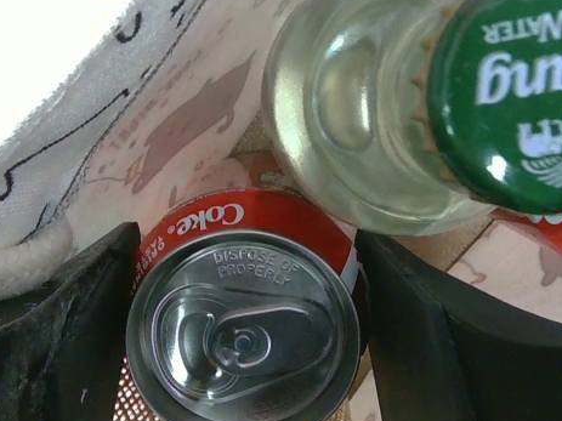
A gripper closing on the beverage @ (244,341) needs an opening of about 0.06 m.
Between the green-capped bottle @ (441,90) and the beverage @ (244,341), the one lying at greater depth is the beverage.
